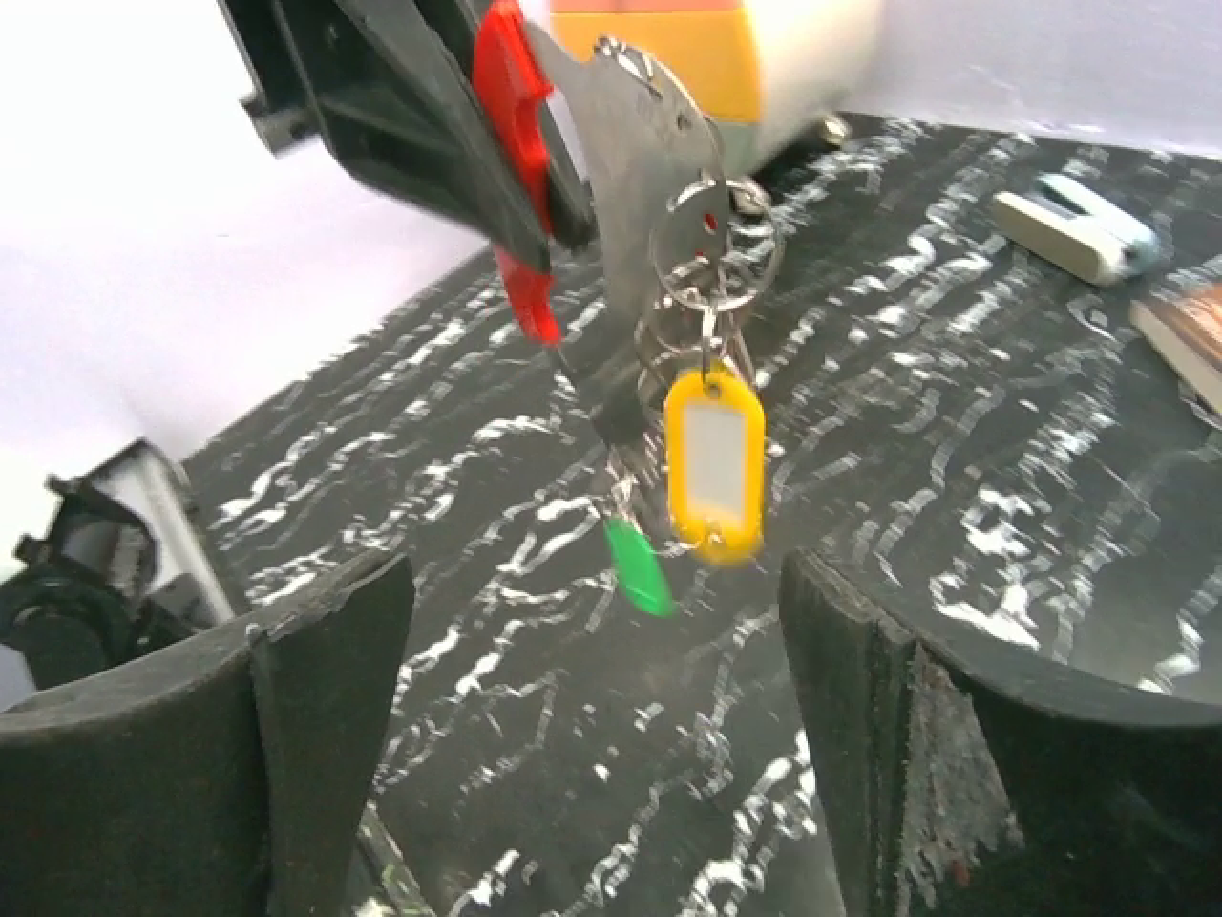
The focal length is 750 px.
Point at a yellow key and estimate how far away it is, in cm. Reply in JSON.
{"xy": [715, 411], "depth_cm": 15.7}
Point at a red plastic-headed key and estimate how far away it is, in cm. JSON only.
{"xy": [510, 85], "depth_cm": 16.6}
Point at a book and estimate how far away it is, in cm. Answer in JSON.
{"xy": [1180, 329], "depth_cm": 41.9}
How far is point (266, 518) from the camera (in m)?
0.573
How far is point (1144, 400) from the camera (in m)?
0.412
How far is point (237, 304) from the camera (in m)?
0.685
